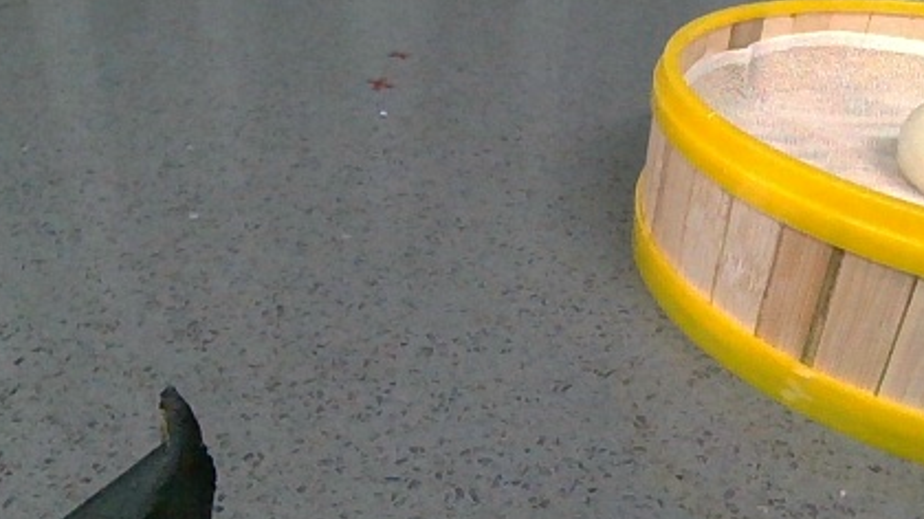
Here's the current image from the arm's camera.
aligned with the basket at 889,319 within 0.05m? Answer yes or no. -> no
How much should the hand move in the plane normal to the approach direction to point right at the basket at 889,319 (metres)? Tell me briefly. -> Go 0.090m right and 0.049m down.
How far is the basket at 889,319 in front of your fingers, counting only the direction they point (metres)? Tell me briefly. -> 0.106m or so.
